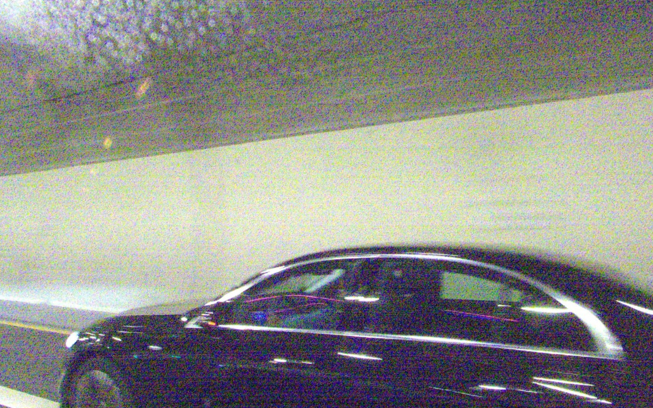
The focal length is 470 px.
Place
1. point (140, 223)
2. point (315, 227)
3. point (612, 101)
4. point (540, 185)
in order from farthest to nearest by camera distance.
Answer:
point (140, 223), point (315, 227), point (540, 185), point (612, 101)

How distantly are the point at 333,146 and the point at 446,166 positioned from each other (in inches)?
65.6

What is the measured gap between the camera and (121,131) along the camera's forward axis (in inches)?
345

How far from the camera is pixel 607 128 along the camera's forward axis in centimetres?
569

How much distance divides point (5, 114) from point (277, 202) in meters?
6.91

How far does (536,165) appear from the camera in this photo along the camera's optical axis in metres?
6.03

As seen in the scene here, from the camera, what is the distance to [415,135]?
6.56 m

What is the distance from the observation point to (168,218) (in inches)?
344

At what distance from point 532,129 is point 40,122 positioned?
9353 mm

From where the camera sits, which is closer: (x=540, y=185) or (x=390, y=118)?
(x=540, y=185)

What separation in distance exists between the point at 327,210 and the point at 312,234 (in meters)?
0.45

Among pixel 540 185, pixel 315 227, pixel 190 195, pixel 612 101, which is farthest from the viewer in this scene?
pixel 190 195

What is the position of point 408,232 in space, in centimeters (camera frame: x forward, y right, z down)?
(670, 113, 39)

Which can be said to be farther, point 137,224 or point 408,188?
point 137,224

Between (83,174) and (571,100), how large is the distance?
8.87m

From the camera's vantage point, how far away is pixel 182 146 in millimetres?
8295

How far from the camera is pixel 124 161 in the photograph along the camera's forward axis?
29.5 ft

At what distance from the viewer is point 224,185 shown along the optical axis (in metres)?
8.10

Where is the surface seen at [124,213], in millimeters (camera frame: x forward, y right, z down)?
(9245, -4172, 192)

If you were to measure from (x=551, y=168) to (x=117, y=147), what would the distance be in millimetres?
7457

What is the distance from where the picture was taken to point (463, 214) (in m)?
6.41

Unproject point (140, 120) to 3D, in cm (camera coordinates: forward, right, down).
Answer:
(847, -345, -149)

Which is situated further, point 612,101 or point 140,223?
point 140,223
